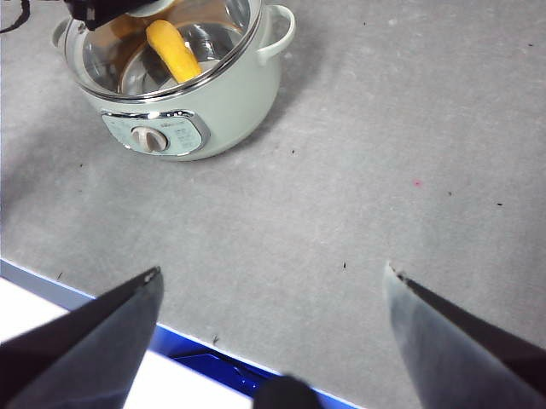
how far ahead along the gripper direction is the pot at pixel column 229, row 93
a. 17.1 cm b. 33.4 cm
b
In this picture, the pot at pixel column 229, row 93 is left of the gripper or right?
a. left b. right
a
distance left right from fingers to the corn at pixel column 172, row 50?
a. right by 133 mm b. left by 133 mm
b
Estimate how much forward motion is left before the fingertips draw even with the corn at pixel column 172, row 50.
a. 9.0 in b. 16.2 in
b
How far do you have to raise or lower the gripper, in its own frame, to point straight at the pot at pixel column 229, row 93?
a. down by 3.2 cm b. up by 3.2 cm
b
